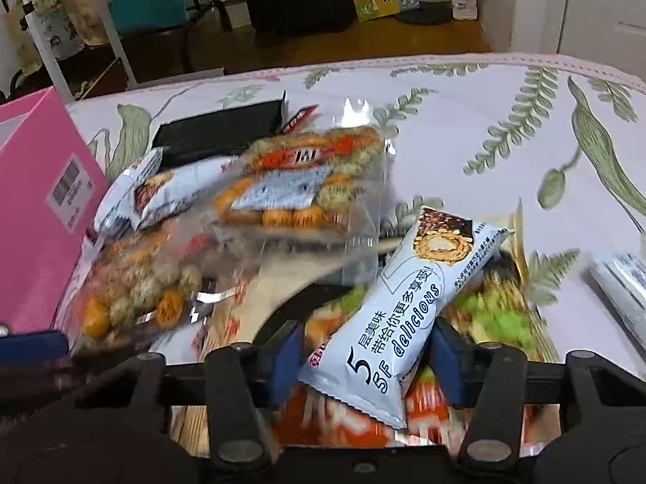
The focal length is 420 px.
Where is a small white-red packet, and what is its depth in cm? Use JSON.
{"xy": [364, 366], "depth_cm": 13.7}
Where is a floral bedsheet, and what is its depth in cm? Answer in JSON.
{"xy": [562, 137], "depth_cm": 29.2}
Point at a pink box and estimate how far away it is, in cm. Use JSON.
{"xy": [9, 186], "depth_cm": 20.4}
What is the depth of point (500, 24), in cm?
116.0
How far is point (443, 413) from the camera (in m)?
0.141
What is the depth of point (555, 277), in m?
0.218
